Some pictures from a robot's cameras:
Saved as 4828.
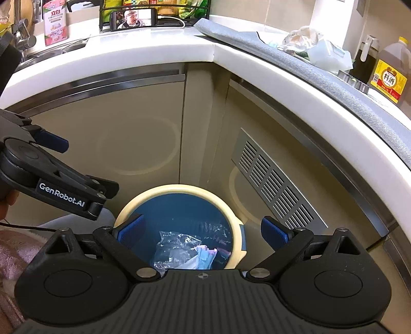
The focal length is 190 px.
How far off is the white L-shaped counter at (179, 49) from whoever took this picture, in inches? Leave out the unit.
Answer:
11.0
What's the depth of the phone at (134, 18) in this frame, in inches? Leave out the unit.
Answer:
18.1
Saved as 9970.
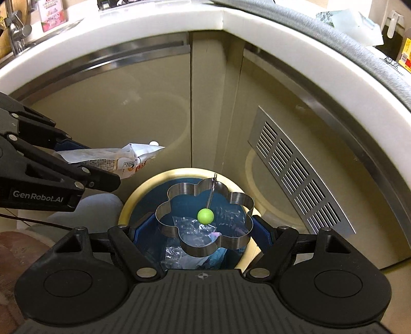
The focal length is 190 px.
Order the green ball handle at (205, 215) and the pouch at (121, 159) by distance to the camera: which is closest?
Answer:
green ball handle
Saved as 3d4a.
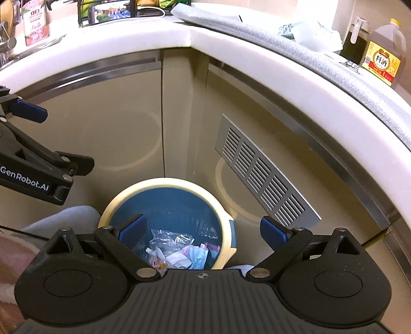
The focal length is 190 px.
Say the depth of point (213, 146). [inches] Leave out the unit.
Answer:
15.2
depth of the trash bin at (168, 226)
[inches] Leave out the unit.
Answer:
21.7
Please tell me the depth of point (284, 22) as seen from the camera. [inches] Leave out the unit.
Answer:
17.4
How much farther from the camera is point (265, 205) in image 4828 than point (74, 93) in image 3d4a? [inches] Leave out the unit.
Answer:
3.9
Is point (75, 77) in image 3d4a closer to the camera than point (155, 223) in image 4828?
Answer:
Yes.
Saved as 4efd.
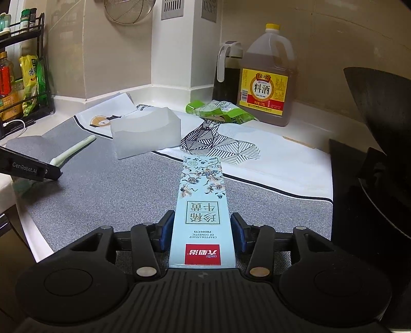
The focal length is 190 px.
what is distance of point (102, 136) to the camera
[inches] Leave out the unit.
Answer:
12.2
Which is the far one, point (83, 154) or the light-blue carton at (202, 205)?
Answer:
point (83, 154)
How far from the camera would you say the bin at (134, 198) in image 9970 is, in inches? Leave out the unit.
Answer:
15.3
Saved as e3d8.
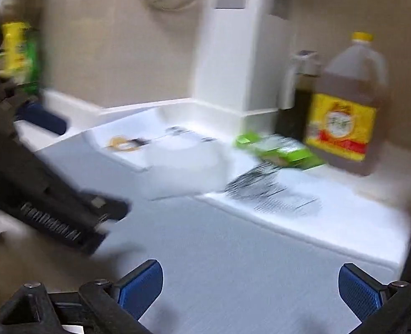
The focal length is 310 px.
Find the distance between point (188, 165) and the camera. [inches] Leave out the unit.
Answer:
14.4
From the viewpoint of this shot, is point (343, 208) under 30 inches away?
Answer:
Yes.
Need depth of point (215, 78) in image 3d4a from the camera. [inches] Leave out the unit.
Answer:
11.8
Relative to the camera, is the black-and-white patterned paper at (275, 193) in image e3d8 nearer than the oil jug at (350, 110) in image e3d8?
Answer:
Yes.
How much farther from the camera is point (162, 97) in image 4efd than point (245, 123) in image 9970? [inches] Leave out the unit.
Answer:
7.6
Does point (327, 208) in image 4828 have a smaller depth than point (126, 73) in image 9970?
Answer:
Yes.
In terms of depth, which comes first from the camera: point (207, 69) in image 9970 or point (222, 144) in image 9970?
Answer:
point (207, 69) in image 9970
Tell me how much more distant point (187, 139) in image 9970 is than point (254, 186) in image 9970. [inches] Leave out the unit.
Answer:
2.4
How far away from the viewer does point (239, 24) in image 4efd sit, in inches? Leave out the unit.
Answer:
17.5
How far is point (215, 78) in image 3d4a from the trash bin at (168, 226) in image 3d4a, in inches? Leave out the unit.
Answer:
16.8
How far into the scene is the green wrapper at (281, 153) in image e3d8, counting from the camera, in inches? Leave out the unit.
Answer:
16.9
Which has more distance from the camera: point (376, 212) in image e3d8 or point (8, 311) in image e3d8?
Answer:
point (376, 212) in image e3d8
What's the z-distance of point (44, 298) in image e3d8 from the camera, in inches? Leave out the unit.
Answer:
3.0
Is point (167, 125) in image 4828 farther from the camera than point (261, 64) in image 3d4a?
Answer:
Yes.
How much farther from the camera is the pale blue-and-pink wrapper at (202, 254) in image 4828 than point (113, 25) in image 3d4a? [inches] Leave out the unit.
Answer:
7.4
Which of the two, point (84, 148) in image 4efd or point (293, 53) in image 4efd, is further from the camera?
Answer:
point (293, 53) in image 4efd
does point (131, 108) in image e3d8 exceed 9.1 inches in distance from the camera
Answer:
Yes.
